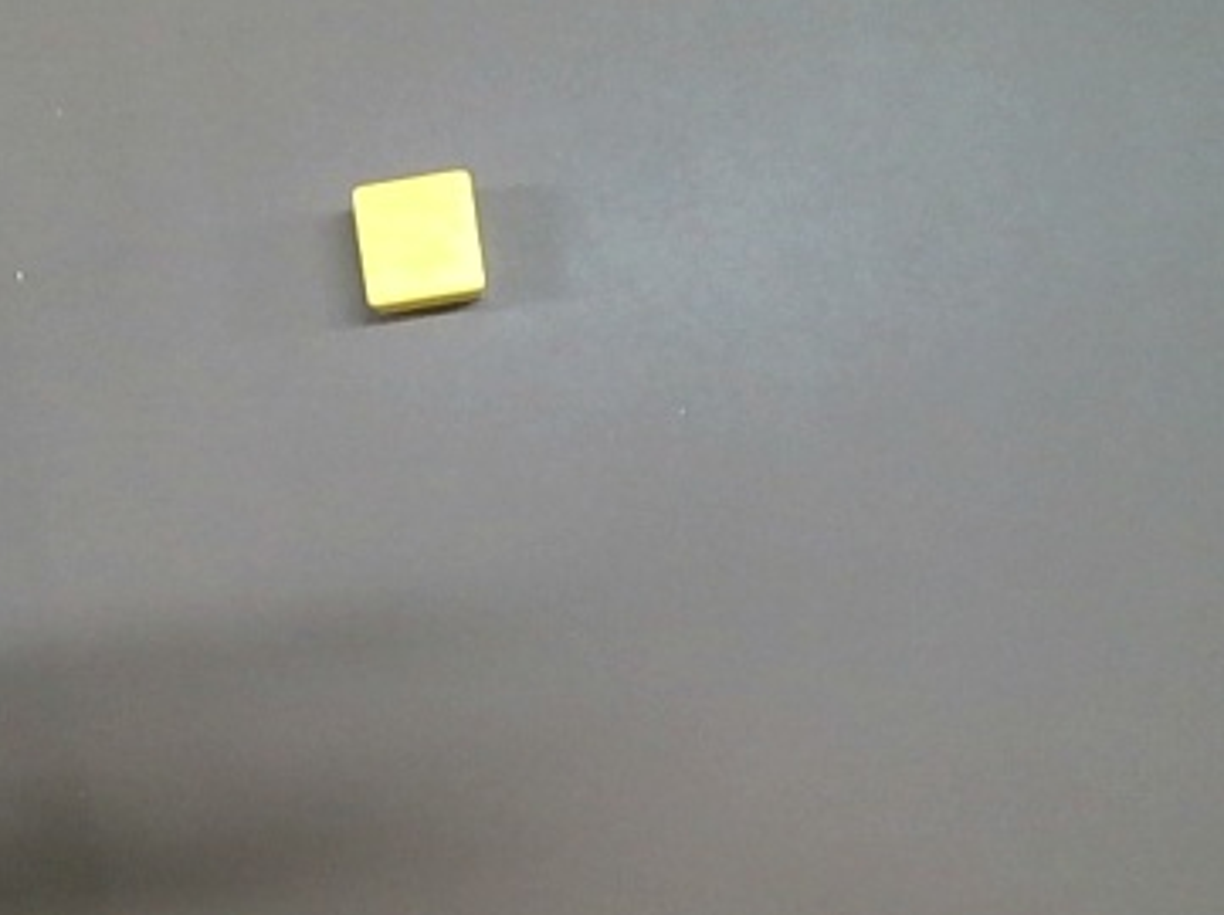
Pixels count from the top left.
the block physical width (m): 0.053
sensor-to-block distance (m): 0.554
